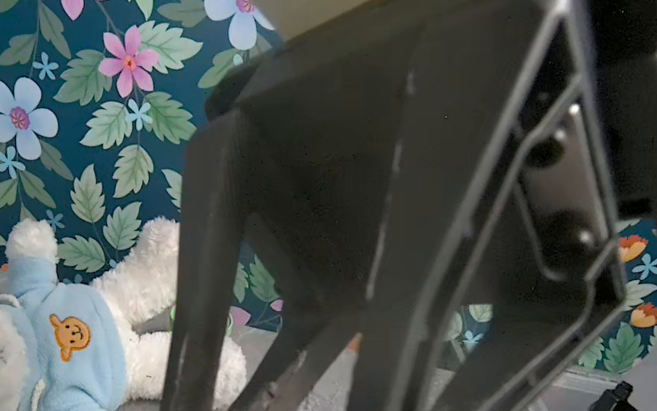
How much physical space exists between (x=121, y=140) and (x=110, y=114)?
0.099 ft

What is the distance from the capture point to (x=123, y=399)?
43.6cm

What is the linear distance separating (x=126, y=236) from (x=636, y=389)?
583 mm

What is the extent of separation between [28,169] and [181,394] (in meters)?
0.659

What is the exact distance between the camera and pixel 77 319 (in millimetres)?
428

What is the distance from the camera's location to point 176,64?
630 millimetres

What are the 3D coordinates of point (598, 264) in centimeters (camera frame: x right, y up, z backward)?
(5.2, -1.2, -11.0)

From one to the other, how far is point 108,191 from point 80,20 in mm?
185

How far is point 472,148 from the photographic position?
0.084 meters

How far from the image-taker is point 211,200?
0.368 feet

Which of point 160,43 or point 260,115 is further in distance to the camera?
point 160,43

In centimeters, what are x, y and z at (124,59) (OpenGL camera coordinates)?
(-23.8, 15.3, -62.4)

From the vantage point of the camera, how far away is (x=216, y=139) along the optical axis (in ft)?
0.376

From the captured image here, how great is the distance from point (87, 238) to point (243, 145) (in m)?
0.652

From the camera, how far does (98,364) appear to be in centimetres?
41.8

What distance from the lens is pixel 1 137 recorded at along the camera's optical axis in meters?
0.640

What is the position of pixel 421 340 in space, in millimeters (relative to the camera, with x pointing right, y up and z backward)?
(14, -20, -83)

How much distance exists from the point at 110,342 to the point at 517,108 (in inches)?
17.06

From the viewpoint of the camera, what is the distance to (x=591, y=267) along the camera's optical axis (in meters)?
0.109
